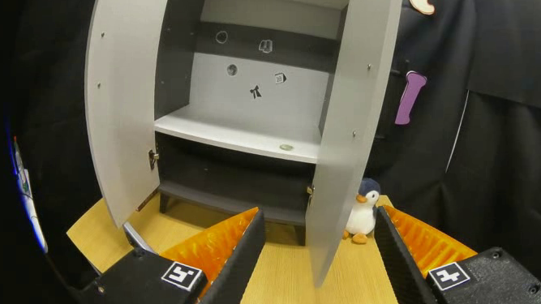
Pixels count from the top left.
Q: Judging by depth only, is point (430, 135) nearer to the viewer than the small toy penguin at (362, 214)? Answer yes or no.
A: no
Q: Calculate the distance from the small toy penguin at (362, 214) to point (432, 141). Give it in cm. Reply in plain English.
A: Measured in 3D, the distance from the small toy penguin at (362, 214) to point (432, 141) is 73.6 centimetres.
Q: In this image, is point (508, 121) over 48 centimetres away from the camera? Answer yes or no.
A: yes
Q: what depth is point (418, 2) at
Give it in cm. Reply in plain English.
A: The estimated depth of point (418, 2) from the camera is 92.2 centimetres.
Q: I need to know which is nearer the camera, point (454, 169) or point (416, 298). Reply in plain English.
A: Of point (454, 169) and point (416, 298), nearest the camera position is point (416, 298).
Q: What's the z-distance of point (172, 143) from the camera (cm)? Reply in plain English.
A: The camera depth at point (172, 143) is 87.7 centimetres.
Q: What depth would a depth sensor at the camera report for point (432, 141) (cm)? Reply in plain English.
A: The photo places point (432, 141) at a depth of 117.1 centimetres.
